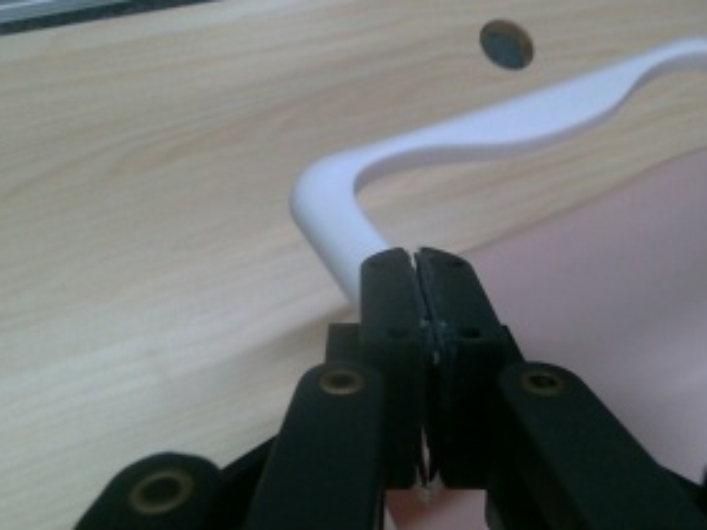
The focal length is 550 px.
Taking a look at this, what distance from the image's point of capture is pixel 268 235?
1.191 feet

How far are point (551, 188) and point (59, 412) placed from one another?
1.204ft

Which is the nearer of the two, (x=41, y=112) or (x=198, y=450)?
(x=198, y=450)

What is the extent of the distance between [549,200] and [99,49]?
0.340 m

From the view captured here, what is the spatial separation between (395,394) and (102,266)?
0.300 m

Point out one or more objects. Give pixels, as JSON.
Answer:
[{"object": "white carry handle", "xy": [528, 114]}]

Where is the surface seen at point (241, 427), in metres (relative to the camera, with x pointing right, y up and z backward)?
(-0.067, -0.097, -0.328)

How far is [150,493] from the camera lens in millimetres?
59

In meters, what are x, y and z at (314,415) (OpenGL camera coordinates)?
(-0.005, -0.018, -0.066)

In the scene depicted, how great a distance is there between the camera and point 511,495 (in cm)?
7.3

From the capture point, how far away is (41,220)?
1.095 feet

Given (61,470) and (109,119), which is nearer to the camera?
(61,470)

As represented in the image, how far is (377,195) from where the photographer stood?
1.272 feet

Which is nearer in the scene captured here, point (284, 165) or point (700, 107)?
point (284, 165)

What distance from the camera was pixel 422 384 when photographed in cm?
8.2

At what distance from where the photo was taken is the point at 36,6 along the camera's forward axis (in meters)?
1.049

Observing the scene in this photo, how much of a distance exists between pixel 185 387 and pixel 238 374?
32mm

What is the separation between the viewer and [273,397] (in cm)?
33.7
